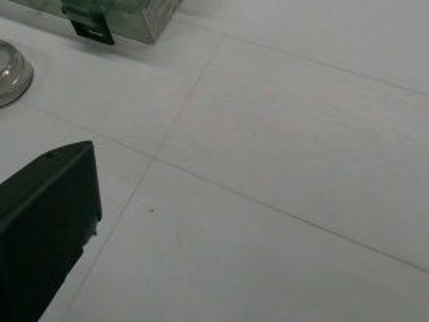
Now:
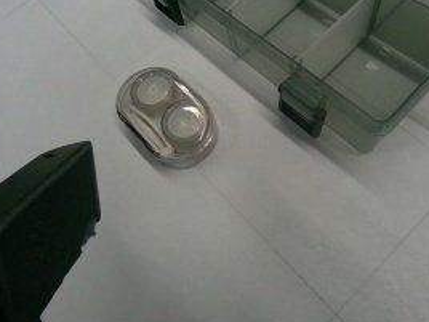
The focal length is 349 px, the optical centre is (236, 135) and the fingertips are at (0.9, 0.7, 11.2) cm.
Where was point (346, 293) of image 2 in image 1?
[158, 140]
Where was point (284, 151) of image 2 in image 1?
[90, 64]
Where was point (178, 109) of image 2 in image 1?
out of view
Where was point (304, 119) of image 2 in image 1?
[93, 30]
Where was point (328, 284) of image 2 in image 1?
[144, 139]
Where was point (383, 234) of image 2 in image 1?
[176, 92]
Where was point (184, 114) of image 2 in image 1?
out of view
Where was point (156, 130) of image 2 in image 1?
out of view
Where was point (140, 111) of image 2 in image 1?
out of view
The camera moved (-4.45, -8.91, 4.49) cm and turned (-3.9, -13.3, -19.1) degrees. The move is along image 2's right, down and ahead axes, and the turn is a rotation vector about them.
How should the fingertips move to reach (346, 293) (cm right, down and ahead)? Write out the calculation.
In image 1: (158, 140)
Lens distortion: small
Without the rotation = (158, 140) rotated by (3.9, 13.3, 19.1) degrees = (245, 105)
Shift in y = 105 - 293 = -188 px
Pixels from centre = 105 - 135 = -30 px
Depth = (focal length * move down - pixels from centre * move ahead) / shift = (349 * (-8.91) - (-30) * 4.49) / (-188) = (-3109.59 - (-134.7)) / (-188) = -2974.89 / (-188) = 15.8 cm
Right of the camera = (x - centre x) * depth / focal length = (346 - 236) * 15.8 / 349 = 5.0 cm
Down from the camera = (y - centre y) * depth / focal length = (293 - 135) * 15.8 / 349 = 7.2 cm
Offset = (right, down, depth) - fingertips = (5.0, 7.2, 15.8) - (0.9, 0.7, 11.2) = (4.1, 6.5, 4.6) cm
Would the fingertips close on that exact spot? no
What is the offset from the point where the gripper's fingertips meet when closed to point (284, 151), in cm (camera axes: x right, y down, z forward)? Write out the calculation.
In image 1: (90, 64)
Lens distortion: small
Without the rotation = (90, 64) rotated by (3.9, 13.3, 19.1) degrees = (208, 15)
Shift in y = 15 - 151 = -136 px
Pixels from centre = 15 - 135 = -120 px
Depth = (focal length * move down - pixels from centre * move ahead) / shift = (349 * (-8.91) - (-120) * 4.49) / (-136) = (-3109.59 - (-538.8)) / (-136) = -2570.79 / (-136) = 18.9 cm
Right of the camera = (x - centre x) * depth / focal length = (284 - 236) * 18.9 / 349 = 2.6 cm
Down from the camera = (y - centre y) * depth / focal length = (151 - 135) * 18.9 / 349 = 0.9 cm
Offset = (right, down, depth) - fingertips = (2.6, 0.9, 18.9) - (0.9, 0.7, 11.2) = (1.7, 0.2, 7.7) cm
Would the fingertips close on that exact spot? no
